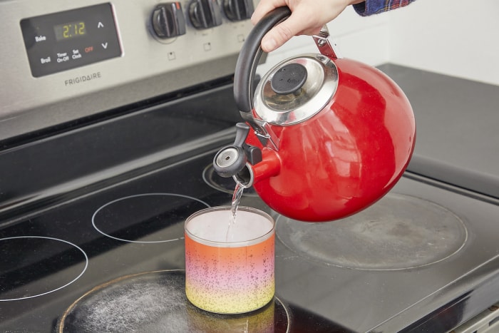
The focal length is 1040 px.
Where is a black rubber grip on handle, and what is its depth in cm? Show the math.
Pixel: (254, 58)
Edges: (237, 105), (276, 8)
Size in pixels = sqrt((276 - 237)^2 + (105 - 8)^2) = 105 px
Physical size: about 10.9 cm
Distance = focal length * physical size / size in pixels = 1040 * 10.9 / 105 = 108.0 cm
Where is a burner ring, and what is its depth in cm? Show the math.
Pixel: (380, 236)
Edges: (281, 240), (467, 230)
Size in pixels = sqrt((467 - 281)^2 + (240 - 230)^2) = 186 px
Physical size: about 23.9 cm
Distance = focal length * physical size / size in pixels = 1040 * 23.9 / 186 = 133.6 cm
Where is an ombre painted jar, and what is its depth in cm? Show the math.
Pixel: (230, 260)
Edges: (229, 206), (229, 313)
Size in pixels = 313 - 206 = 107 px
Physical size: about 11.8 cm
Distance = focal length * physical size / size in pixels = 1040 * 11.8 / 107 = 114.7 cm
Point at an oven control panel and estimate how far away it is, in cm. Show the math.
Pixel: (70, 38)
Edges: (26, 48), (115, 28)
Size in pixels = sqrt((115 - 26)^2 + (48 - 28)^2) = 91 px
Physical size: about 12.2 cm
Distance = focal length * physical size / size in pixels = 1040 * 12.2 / 91 = 139.4 cm
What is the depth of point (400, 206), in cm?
143.3
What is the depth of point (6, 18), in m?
1.310
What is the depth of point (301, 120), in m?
1.157
